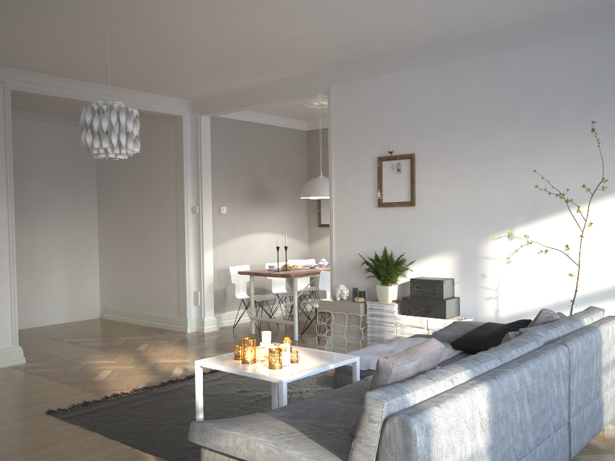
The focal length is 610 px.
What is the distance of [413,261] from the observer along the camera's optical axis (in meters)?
5.44

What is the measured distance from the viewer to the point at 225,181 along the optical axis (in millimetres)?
7826

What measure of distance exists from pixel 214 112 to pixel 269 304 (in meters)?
2.78

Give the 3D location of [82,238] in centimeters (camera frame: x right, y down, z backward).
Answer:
(-311, 11, -847)

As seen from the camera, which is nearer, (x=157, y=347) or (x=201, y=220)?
(x=157, y=347)

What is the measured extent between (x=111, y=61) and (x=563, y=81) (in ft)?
12.6

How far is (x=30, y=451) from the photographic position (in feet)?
11.7

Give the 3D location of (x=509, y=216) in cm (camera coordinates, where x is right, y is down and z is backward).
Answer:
(162, -11, -485)

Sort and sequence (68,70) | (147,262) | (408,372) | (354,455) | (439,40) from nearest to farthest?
(354,455) < (408,372) < (439,40) < (68,70) < (147,262)

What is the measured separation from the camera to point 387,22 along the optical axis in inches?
178

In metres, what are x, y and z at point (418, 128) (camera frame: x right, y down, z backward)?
(0.98, -0.90, -5.38)

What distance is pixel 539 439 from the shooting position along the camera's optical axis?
2674 mm

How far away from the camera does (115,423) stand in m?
4.00

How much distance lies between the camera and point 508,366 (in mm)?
2558

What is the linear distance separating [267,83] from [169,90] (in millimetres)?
1142

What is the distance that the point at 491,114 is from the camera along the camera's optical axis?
16.2ft

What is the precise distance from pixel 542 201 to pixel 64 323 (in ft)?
20.9

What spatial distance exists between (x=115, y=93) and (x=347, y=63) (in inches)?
103

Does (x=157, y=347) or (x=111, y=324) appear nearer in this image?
(x=157, y=347)

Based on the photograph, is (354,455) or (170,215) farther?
(170,215)

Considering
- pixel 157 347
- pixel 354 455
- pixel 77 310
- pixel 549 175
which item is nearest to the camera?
pixel 354 455

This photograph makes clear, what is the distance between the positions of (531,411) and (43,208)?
23.3 feet

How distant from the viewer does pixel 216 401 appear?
176 inches
